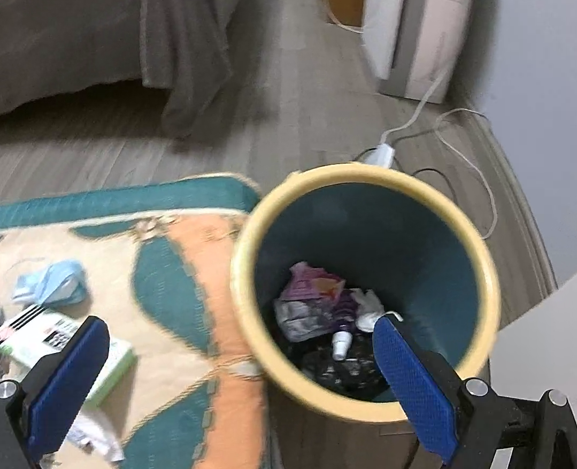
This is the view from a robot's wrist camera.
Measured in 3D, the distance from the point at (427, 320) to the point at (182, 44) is 27.2 in.
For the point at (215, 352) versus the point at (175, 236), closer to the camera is the point at (215, 352).
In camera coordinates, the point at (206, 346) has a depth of 10.0 in.
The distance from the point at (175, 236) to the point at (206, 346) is 4.6 in.
